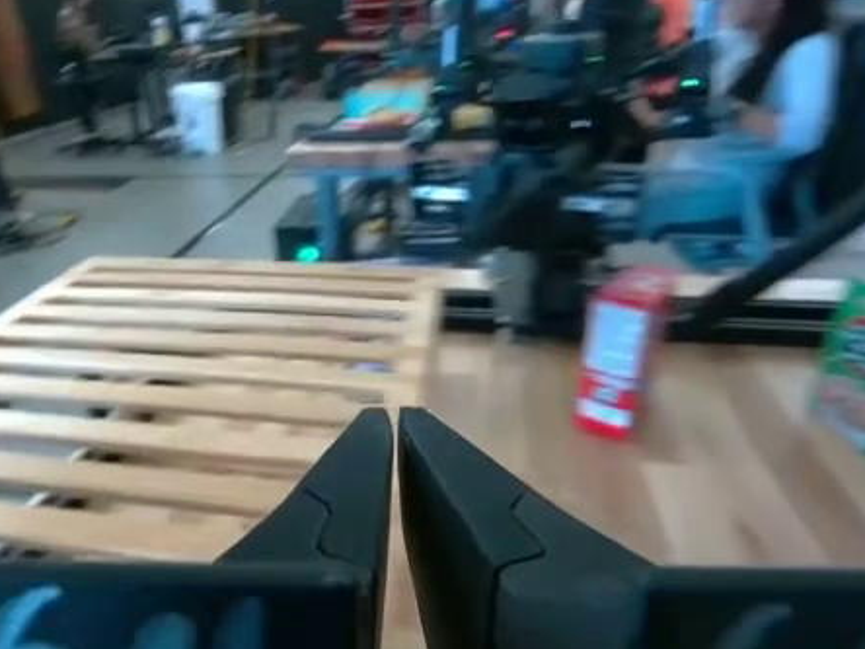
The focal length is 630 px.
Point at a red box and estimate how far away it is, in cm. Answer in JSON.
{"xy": [630, 306], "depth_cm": 46.2}
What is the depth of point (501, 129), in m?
0.488
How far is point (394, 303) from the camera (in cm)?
36.3
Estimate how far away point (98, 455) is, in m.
0.258
